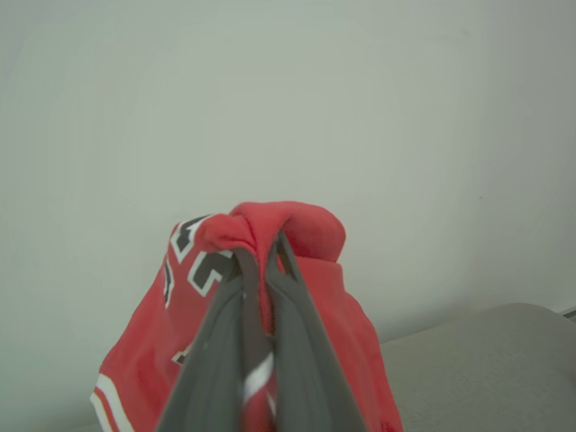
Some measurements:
From this vantage point, how far off is the spot at <427, 121>?
Its depth is about 56.8 cm.
how about the spot at <395, 113>, is it farther than 70 cm from the camera
no
what's the gap in depth from the spot at <124, 65> to the spot at <542, 339>
Close to 17.1 cm.
